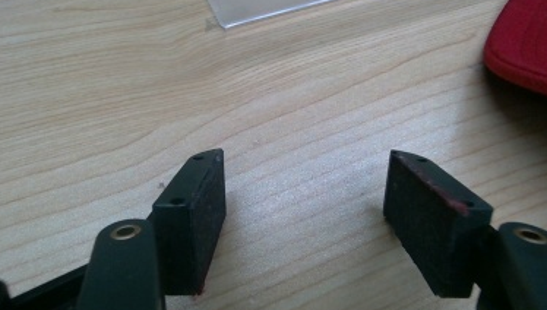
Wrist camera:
in the picture how much farther away point column 37, row 89 is than point column 360, row 231
A. 3.2 centimetres B. 1.9 centimetres
A
in the picture how much farther away the cap located at column 543, row 40 is than point column 25, row 285
A. 4.4 centimetres B. 2.4 centimetres
A
in the picture how much farther away point column 13, row 81 is than point column 435, row 161
A. 11.0 centimetres B. 6.4 centimetres C. 3.7 centimetres D. 2.2 centimetres
D
If I drew a straight line from the cap located at column 543, row 40 to point column 408, row 116, how long would it be?
A. 15.4 centimetres B. 7.6 centimetres C. 31.2 centimetres
B
How far does point column 435, row 161 sit from point column 13, row 81?
A. 18.0 centimetres B. 29.0 centimetres
A
i need the depth for point column 168, row 161
A. 11.8 centimetres B. 7.4 centimetres
A
For this image, determine the depth of point column 408, row 116.
A. 12.8 centimetres B. 9.0 centimetres
A
Roughly how far is point column 360, row 231 from point column 168, row 161 in the actual scene?
A. 22.9 centimetres B. 7.3 centimetres C. 12.9 centimetres
B
